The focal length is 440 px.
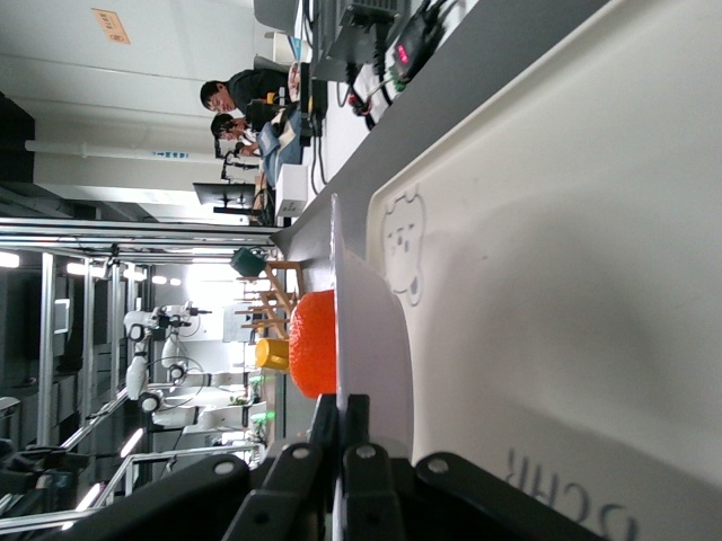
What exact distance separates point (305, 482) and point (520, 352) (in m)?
0.145

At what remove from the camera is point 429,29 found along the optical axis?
0.349 meters

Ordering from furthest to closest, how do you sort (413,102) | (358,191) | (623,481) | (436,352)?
(358,191), (413,102), (436,352), (623,481)

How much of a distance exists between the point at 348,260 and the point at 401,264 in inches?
7.81

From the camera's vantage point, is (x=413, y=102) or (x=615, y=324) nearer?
(x=615, y=324)

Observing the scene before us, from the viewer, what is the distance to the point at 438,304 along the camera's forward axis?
312mm

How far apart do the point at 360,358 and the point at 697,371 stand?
0.110 meters

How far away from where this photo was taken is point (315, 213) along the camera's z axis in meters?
0.923

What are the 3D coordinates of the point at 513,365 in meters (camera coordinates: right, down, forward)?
(0.076, 0.048, 0.222)

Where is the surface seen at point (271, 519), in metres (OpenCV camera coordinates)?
(-0.019, 0.050, 0.088)

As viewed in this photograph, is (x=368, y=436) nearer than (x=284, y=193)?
Yes

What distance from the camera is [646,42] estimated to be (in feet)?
0.492

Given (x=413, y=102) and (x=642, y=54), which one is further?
(x=413, y=102)

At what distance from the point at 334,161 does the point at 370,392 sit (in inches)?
25.34

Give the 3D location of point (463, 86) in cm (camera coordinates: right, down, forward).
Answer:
(6.5, -12.4, 28.8)

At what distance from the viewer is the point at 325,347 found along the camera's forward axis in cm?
22.1

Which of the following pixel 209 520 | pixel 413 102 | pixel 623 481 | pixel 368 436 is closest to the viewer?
pixel 209 520

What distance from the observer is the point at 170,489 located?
105mm

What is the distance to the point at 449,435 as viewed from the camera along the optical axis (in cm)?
28.6

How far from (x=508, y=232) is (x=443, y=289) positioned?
8.3 centimetres

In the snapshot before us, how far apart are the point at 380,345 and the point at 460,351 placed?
11.1 cm

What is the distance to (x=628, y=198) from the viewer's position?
0.156 metres

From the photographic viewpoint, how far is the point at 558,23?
198 mm
